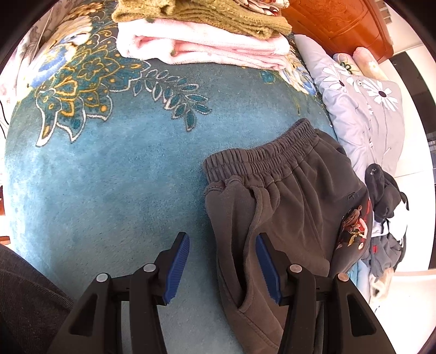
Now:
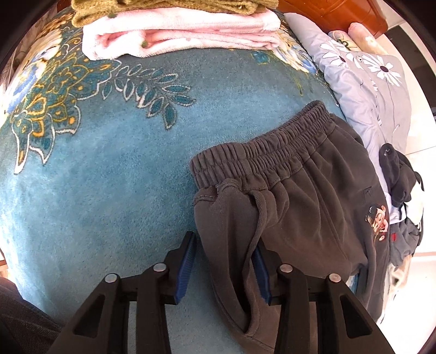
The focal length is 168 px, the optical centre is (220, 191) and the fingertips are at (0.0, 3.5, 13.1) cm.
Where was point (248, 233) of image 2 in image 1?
[247, 218]
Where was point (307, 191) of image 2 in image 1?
[295, 193]
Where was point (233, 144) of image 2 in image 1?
[239, 150]
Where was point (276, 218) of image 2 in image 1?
[270, 209]
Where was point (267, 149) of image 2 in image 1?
[264, 156]
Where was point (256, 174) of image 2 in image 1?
[255, 175]
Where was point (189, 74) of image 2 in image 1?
[207, 86]
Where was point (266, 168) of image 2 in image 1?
[263, 171]
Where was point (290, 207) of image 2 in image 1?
[280, 204]
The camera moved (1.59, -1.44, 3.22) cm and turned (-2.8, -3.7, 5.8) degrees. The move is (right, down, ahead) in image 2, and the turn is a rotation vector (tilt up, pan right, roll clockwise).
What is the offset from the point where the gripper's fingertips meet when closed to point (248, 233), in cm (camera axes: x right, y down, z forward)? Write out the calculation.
Same point in image 1: (247, 218)
Lens distortion: small
With the camera's turn undone = (247, 218) rotated by (2.8, 3.7, -5.8) degrees = (260, 207)
Shift in y = 207 - 233 = -26 px
Pixels from centre = 207 - 191 = 16 px
Depth = (focal length * move down - pixels from centre * move ahead) / shift = (168 * (-1.44) - 16 * 3.22) / (-26) = (-241.92 - 51.52) / (-26) = -293.44 / (-26) = 11.3 cm
Right of the camera: about 1.9 cm
Down from the camera: about 3.0 cm
From the fingertips = (right, down, depth) - fingertips = (1.9, 3.0, 11.3) - (0.0, 3.5, 13.1) = (1.9, -0.5, -1.8) cm
Between the fingers? yes
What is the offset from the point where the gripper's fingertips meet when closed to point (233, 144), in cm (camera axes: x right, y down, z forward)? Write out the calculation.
Same point in image 1: (239, 150)
Lens distortion: small
With the camera's turn undone = (239, 150) rotated by (2.8, 3.7, -5.8) degrees = (246, 138)
Shift in x = 246 - 233 = 13 px
Pixels from centre = 246 - 220 = 26 px
Depth = (focal length * move right - pixels from centre * move ahead) / shift = (168 * 1.59 - 26 * 3.22) / 13 = (267.12 - 83.72) / 13 = 183.4 / 13 = 14.1 cm
Right of the camera = (x - centre x) * depth / focal length = (233 - 220) * 14.1 / 168 = 1.1 cm
Down from the camera = (y - centre y) * depth / focal length = (144 - 191) * 14.1 / 168 = -3.9 cm
From the fingertips = (right, down, depth) - fingertips = (1.1, -3.9, 14.1) - (0.0, 3.5, 13.1) = (1.1, -7.4, 1.0) cm
Between the fingers? no
